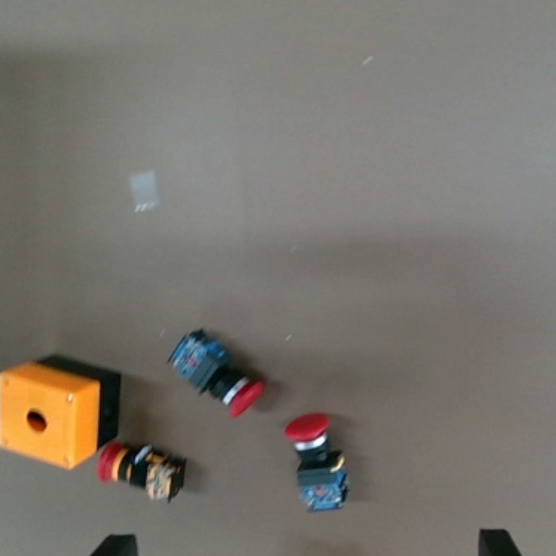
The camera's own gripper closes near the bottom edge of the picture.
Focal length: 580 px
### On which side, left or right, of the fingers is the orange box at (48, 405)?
left

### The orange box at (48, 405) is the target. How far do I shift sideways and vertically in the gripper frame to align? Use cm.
left: 24.9, then down: 3.5

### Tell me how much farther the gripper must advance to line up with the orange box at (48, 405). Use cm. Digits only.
32.8

